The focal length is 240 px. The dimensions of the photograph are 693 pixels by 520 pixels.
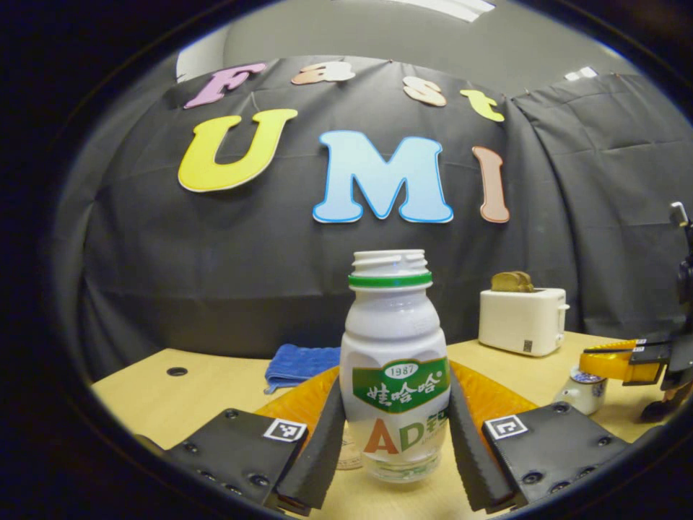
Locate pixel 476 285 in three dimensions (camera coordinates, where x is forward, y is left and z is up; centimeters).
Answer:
(59.7, -37.8, -8.7)

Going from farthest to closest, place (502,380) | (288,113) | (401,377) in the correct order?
(288,113), (502,380), (401,377)

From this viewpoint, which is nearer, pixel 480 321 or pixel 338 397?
pixel 338 397

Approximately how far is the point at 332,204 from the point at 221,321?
1.433 feet

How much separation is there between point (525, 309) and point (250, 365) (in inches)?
25.63

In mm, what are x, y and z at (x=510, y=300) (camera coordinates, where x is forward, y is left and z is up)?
(422, -368, -108)

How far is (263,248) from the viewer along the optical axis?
0.537 meters

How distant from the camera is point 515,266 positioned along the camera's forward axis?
0.622 m

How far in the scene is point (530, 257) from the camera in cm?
60.5

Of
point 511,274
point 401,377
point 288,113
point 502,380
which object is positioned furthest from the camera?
point 288,113

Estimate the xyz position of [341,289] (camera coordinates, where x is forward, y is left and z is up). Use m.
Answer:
(0.552, 0.014, -0.082)

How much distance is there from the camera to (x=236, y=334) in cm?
51.2

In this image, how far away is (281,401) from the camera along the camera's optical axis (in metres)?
0.088

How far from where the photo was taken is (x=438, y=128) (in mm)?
648

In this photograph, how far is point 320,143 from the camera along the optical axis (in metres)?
0.585

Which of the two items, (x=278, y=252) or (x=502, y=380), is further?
(x=278, y=252)

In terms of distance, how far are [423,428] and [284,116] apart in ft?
2.692

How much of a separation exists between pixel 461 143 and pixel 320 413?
895 mm

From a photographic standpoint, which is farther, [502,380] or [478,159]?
[478,159]

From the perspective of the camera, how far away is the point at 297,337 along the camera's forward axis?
53.2 centimetres

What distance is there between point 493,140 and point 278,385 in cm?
114.9

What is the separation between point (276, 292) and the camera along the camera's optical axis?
0.531 m

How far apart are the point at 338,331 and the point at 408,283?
494 millimetres
